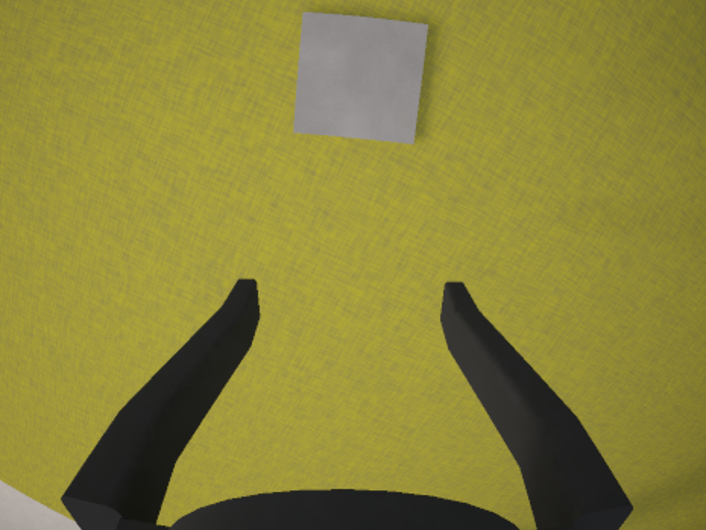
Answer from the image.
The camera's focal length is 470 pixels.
Is the tile at column 359, row 76 nearer the camera than the spot at pixel column 134, row 236, or is it the reverse? -> the tile at column 359, row 76
Depth to the spot at pixel column 0, row 3, please. -> 221 mm
How far back from the lens is the spot at pixel column 433, row 207? -> 286 mm
please estimate depth for the spot at pixel column 204, row 281 -> 309 mm
depth from camera for the spot at pixel column 284, row 318 -> 320 mm
depth from camera for the spot at pixel column 475, row 186 -> 280 mm
Depth of the spot at pixel column 422, row 196 from the viewer? -> 283 mm
